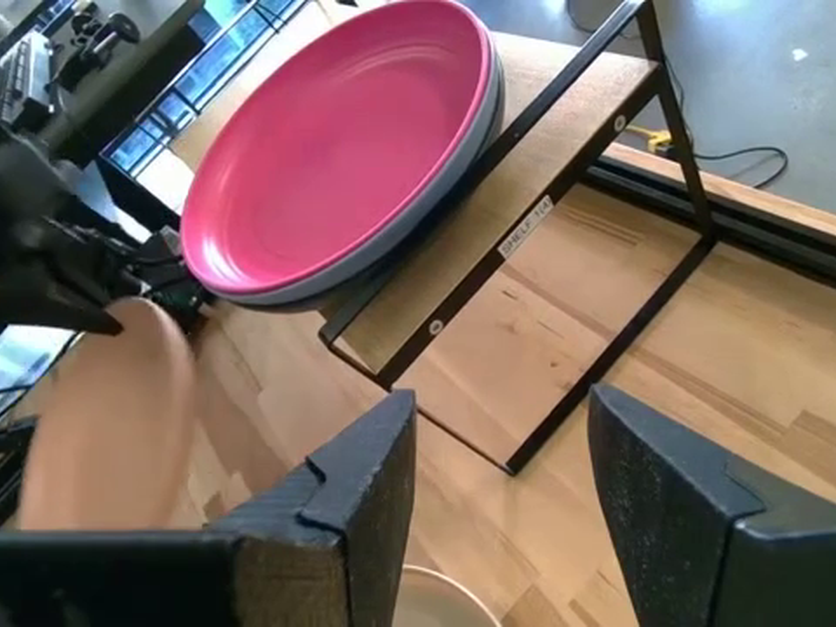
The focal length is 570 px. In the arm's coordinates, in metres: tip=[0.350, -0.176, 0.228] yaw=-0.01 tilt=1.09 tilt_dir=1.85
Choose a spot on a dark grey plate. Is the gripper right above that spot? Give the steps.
Dark grey plate: at (457, 166)
Going straight down, the gripper lands at: (709, 612)
Error right in the picture ~ -0.032 m
Error up in the picture ~ 0.144 m
Picture right, in the arm's axes = (cos(yaw), sin(yaw)) = (cos(-0.01), sin(-0.01)) = (1.000, -0.010)
Picture up, in the arm's axes = (-sin(yaw), cos(yaw)) = (0.010, 1.000)
Move = error right * picture right + error up * picture up = -0.032 * (1.000, -0.010) + 0.144 * (0.010, 1.000) = (-0.031, 0.144) m
New position = tip + move = (0.350, -0.176) + (-0.031, 0.144) = (0.319, -0.032) m
Distance to move = sqrt((-0.031)**2 + 0.144**2) = 0.147 m
Lined up (within 0.02 m)? 0.147 >= 0.02, so no
